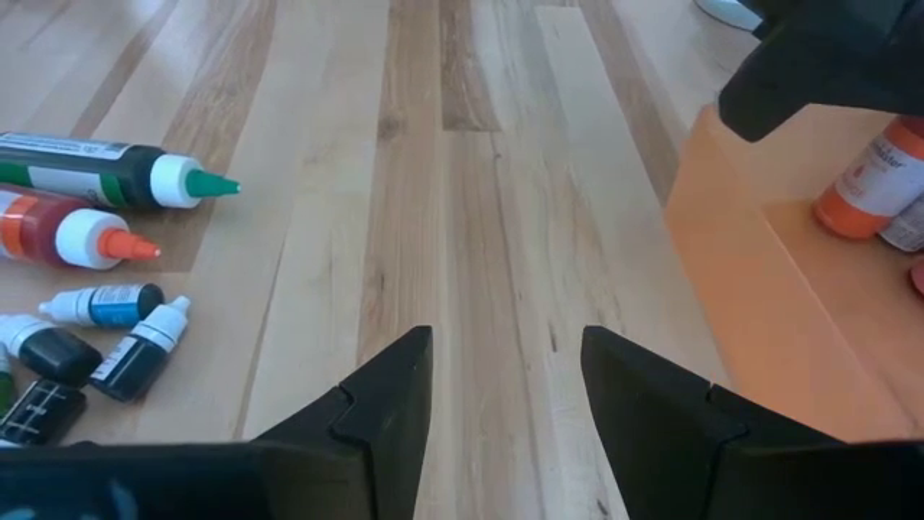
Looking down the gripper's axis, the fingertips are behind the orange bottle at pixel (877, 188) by 159 millimeters.
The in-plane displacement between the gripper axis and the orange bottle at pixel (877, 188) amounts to 216 millimeters right and 5 millimeters up.
